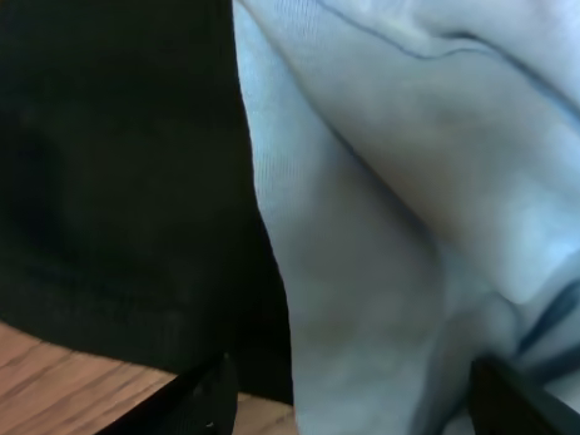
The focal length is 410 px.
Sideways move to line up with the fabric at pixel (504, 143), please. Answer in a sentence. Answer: Centering the tool tip on the fabric at pixel (504, 143) calls for a sideways translation of 3.6 centimetres to the right.
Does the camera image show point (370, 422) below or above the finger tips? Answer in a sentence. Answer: Point (370, 422) appears below the finger tips in the camera image.
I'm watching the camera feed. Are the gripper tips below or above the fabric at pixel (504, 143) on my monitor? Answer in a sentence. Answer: The gripper tips appear below the fabric at pixel (504, 143) in the shot.
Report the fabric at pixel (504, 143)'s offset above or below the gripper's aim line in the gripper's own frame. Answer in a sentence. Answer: The up/down move of the end effector in its own frame that lines it up with the fabric at pixel (504, 143) is 4.8 centimetres up.
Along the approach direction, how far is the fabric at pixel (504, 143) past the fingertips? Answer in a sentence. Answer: The forward offset of the fabric at pixel (504, 143) from the gripper's fingertips along the approach axis is 2.4 centimetres.
